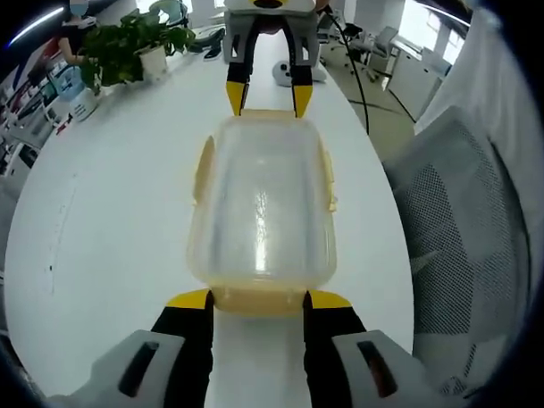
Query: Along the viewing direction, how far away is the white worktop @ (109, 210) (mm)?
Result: about 209 mm
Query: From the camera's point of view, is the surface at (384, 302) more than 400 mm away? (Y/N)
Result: N
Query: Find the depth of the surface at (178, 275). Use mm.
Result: about 179 mm
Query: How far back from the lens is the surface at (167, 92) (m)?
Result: about 0.360 m
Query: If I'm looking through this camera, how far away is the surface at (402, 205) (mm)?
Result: about 253 mm
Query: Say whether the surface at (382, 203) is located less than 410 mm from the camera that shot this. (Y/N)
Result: Y
